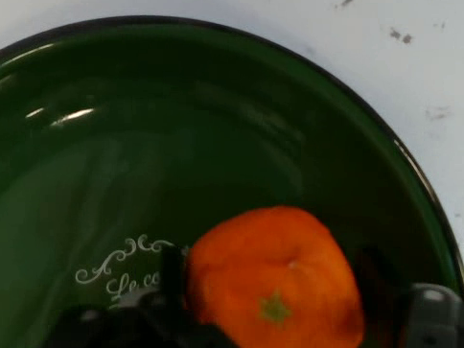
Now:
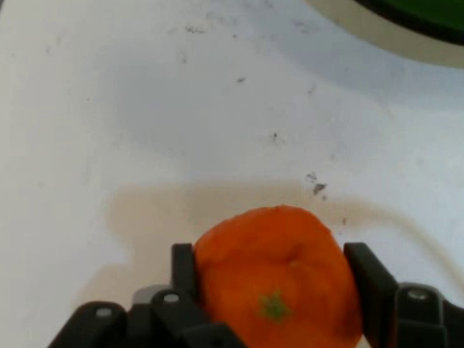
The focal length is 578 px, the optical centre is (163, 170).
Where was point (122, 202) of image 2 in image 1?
out of view
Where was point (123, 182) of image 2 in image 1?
out of view
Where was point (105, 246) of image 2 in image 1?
out of view
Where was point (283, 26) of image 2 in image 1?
out of view
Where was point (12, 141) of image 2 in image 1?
out of view
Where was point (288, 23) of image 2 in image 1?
out of view
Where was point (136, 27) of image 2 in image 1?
out of view
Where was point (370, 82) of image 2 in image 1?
out of view
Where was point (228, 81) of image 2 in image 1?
out of view
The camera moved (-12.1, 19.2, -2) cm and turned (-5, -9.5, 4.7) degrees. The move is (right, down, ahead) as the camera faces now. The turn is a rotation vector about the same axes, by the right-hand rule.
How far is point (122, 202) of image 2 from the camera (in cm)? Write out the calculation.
In image 1: out of view, so can't triangulate
Depth ~ 28.6 cm
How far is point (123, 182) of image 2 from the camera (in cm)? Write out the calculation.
In image 1: out of view, so can't triangulate
Depth ~ 28.7 cm
